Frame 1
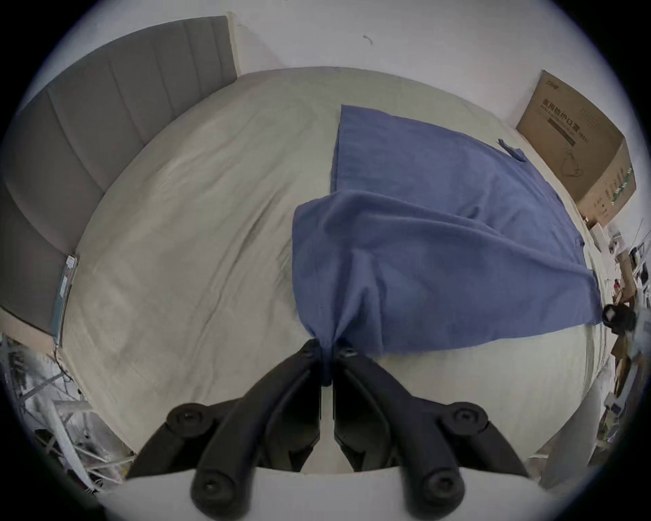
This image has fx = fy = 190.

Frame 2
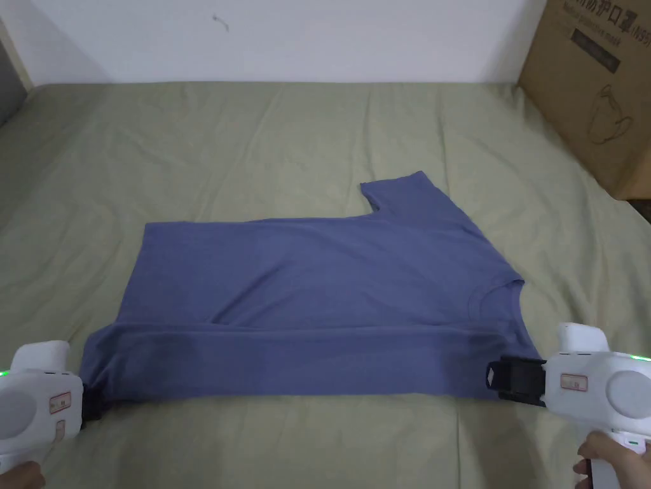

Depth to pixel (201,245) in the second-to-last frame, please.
Estimated at 0.15 metres.
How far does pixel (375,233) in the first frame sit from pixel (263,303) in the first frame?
0.11 metres or so.
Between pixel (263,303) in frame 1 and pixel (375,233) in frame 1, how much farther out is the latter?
0.03 metres more distance.
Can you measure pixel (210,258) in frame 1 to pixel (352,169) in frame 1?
Best guess: 0.17 metres.
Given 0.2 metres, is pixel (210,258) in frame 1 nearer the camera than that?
Yes
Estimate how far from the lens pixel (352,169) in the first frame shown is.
It's roughly 0.19 metres from the lens.
